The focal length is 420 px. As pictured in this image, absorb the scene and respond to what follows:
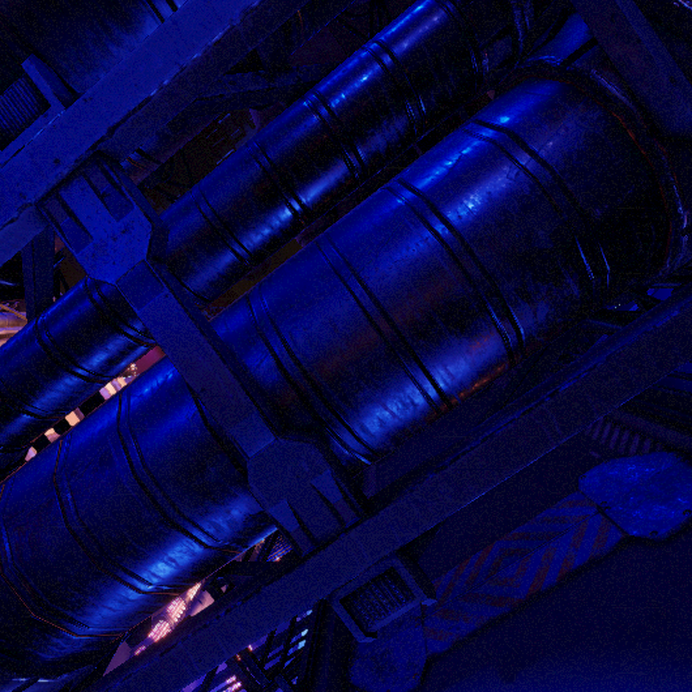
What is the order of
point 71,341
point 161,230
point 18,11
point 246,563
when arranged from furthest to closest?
point 246,563, point 71,341, point 18,11, point 161,230

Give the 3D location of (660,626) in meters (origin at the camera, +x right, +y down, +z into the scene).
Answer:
(1.71, 1.53, 2.24)

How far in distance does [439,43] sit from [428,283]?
1.68 meters

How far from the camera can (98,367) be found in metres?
3.06

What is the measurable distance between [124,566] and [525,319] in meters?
2.49

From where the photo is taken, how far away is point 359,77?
267cm

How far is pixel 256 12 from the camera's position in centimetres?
174

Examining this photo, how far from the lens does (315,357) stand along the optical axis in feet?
6.75

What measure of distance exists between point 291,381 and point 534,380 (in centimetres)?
186

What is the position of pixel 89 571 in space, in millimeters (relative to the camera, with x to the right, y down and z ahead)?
(-1392, 1224, 2221)

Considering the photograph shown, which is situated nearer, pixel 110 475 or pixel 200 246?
pixel 110 475

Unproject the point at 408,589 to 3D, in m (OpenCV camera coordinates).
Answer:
(0.28, 1.10, 1.85)

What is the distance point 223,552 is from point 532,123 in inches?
110

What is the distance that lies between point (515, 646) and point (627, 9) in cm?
340

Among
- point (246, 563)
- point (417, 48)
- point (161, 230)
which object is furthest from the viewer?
point (246, 563)

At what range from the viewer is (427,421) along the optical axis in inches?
92.2

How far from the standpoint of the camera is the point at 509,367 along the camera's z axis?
7.58ft

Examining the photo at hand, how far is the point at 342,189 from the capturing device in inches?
117

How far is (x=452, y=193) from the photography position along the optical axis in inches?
80.5

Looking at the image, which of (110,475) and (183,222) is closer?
(110,475)

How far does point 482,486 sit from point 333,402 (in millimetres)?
777

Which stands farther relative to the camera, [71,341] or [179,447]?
[71,341]

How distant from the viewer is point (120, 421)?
7.59ft
